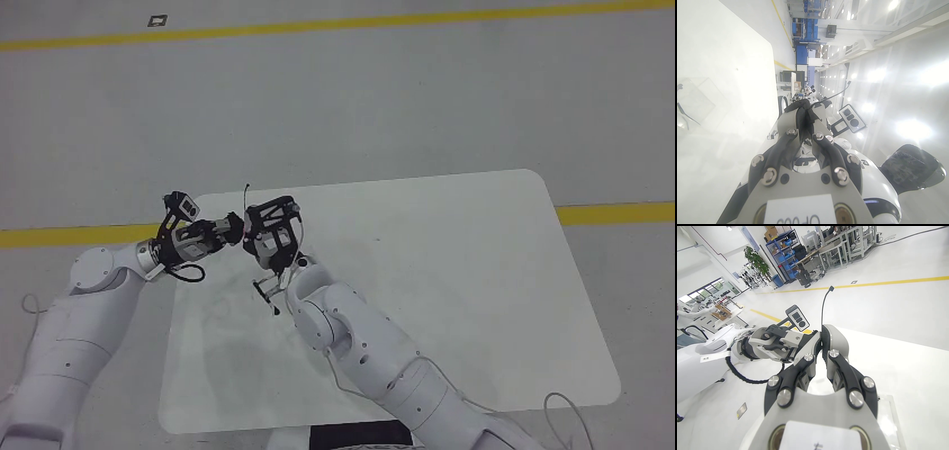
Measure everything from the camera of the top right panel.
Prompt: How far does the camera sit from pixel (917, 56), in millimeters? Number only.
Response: 3246

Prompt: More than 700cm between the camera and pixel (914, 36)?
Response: no

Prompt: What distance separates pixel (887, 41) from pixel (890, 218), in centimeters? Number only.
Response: 588.2

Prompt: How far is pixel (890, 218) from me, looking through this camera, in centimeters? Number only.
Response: 34.0

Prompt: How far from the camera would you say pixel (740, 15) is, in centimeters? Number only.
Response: 130.9

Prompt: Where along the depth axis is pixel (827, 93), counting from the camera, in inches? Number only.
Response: 272.8

